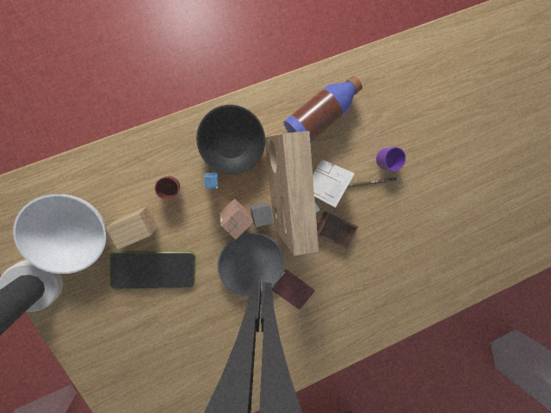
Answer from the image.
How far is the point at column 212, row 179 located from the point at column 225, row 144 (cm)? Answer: 8.9 cm
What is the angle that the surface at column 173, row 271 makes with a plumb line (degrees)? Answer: 90 deg
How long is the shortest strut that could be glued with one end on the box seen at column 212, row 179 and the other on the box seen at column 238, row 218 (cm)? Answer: 4.2 cm
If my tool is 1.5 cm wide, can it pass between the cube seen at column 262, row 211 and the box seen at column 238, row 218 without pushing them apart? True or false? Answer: false
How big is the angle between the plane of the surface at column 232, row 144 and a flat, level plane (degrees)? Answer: 0 deg
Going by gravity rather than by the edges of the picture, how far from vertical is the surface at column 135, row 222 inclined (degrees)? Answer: 90 deg
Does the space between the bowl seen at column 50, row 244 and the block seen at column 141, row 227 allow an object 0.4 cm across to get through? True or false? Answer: true
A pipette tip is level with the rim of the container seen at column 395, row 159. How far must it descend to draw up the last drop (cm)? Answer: 2.8 cm
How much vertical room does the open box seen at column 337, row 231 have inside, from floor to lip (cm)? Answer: 1.4 cm
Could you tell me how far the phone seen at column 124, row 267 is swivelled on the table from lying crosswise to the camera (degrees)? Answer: 4 deg
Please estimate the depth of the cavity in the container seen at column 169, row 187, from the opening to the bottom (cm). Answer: 3.3 cm
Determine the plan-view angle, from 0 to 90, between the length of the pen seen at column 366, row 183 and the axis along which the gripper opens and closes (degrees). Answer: 6 deg
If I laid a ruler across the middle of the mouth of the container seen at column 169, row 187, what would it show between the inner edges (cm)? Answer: 3.6 cm
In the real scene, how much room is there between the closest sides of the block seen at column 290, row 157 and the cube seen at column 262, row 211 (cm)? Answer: 0.6 cm
